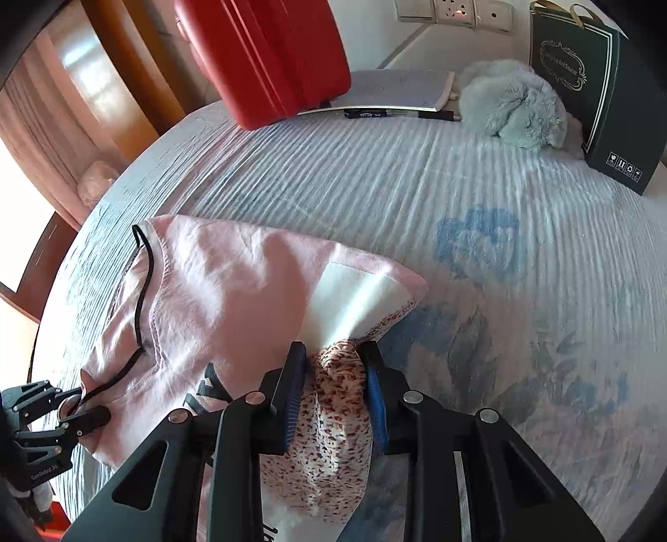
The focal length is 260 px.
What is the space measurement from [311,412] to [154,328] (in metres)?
0.12

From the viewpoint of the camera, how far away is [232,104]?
0.21m

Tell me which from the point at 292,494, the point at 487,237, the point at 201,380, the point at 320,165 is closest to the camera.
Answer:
the point at 292,494

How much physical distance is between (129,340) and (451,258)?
0.23m

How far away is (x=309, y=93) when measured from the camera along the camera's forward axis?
0.22 m

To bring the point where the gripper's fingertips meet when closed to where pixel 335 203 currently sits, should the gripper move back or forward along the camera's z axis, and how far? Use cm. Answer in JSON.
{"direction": "forward", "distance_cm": 5.6}

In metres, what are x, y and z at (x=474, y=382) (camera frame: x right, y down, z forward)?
(0.071, 0.050, 0.107)

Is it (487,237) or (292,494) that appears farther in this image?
(487,237)

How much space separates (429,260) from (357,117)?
0.671ft

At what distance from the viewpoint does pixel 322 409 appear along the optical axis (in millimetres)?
94

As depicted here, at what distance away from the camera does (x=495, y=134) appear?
0.19m

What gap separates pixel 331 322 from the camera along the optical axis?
117 millimetres

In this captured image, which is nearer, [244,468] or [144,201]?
[244,468]

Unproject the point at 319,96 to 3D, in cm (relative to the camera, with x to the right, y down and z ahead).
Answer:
(-1.4, -20.7, 23.2)

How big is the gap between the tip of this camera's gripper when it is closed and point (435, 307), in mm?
60

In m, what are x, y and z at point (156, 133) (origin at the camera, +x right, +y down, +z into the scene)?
(-0.552, -0.466, 0.565)

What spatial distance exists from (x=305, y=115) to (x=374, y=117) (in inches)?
3.77

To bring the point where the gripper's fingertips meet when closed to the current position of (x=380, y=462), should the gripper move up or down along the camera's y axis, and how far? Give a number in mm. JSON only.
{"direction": "down", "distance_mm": 50}

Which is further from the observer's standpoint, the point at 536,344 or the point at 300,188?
the point at 300,188

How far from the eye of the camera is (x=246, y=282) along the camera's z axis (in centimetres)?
13.8

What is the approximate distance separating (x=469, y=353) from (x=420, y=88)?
0.32 meters

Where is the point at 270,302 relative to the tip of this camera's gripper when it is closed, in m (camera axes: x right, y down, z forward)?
(-0.033, -0.026, 0.001)

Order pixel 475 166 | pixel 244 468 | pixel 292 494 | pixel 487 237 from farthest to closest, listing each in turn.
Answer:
pixel 475 166, pixel 487 237, pixel 292 494, pixel 244 468

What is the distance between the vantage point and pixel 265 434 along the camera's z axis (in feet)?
0.20

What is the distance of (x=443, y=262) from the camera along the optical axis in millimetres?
142

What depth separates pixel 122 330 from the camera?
148mm

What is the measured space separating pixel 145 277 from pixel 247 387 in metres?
0.14
